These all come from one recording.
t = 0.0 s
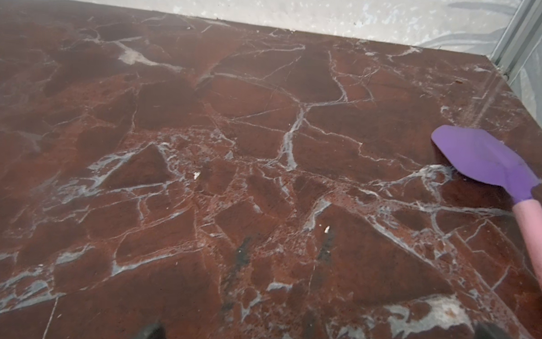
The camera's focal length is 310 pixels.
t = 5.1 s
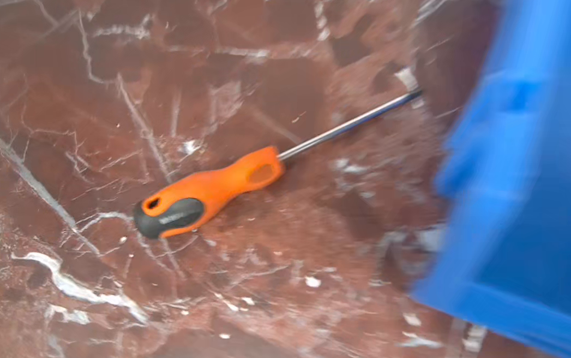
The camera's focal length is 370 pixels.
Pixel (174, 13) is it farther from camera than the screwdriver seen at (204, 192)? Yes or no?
Yes.

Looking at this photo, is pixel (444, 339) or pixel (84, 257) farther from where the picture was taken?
Pixel (84, 257).

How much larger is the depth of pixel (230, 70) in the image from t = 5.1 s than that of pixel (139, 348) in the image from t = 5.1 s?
0.036 m.

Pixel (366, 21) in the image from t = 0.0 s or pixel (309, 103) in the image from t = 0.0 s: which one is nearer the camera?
Pixel (309, 103) in the image from t = 0.0 s.

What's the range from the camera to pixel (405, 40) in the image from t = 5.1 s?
0.254 m.

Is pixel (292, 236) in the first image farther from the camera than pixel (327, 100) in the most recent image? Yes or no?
No.

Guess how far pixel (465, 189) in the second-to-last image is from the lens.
0.239 m.

